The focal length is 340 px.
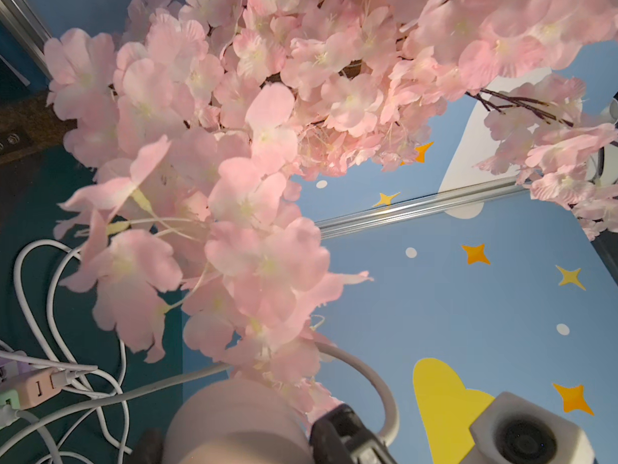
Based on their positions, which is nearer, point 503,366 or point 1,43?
point 1,43

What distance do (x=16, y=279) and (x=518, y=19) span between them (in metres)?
0.474

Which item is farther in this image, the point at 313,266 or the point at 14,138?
the point at 14,138

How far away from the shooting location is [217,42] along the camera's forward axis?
27.3 centimetres

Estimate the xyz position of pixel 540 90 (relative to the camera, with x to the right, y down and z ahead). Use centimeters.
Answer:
(20.0, -11.8, 35.9)

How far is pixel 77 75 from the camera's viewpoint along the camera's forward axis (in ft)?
0.481

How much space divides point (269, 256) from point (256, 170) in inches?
1.20

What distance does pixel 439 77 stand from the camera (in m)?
0.309

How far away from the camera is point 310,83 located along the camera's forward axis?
280mm

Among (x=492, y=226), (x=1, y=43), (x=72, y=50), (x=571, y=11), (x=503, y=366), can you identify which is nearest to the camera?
(x=72, y=50)

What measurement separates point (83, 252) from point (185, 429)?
0.058 m

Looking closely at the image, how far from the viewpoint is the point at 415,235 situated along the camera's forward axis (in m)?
0.883

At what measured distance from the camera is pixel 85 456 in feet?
1.251

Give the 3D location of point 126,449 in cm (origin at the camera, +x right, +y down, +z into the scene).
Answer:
(-27.8, 31.2, 46.2)

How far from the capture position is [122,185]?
9.9 cm

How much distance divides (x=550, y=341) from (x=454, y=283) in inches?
7.22

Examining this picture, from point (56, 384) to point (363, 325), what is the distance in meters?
0.633

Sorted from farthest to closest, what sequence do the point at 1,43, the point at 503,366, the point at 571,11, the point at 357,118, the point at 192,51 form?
the point at 503,366, the point at 1,43, the point at 357,118, the point at 571,11, the point at 192,51

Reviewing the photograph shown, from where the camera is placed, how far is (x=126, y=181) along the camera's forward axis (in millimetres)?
101

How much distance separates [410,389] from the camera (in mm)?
742

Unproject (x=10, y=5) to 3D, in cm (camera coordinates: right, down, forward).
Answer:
(-31.1, -22.4, 30.0)

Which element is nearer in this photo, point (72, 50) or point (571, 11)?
point (72, 50)

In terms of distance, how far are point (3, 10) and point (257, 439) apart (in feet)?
1.512
